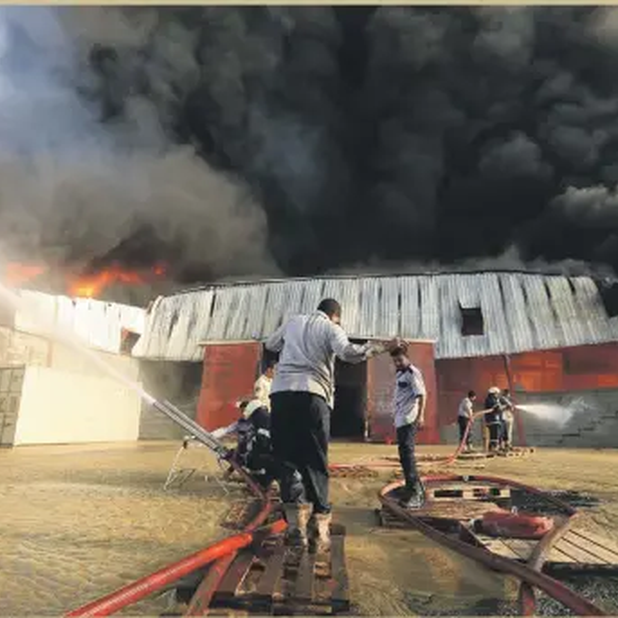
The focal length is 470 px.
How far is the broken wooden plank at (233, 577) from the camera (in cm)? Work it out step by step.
Edges: (248, 550), (223, 598)
Physical span ≈ 29.1 cm
Span in pixels = sqrt((248 - 223)^2 + (598 - 550)^2) = 54 px
Depth = focal length * physical span / span in pixels = 470 * 29.1 / 54 = 253.3 cm
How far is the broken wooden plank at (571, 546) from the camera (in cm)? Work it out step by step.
Edges: (547, 558), (603, 560)
Physical span ≈ 37.2 cm
Span in pixels = sqrt((603 - 547)^2 + (560 - 558)^2) = 56 px
Depth = focal length * physical span / span in pixels = 470 * 37.2 / 56 = 312.2 cm
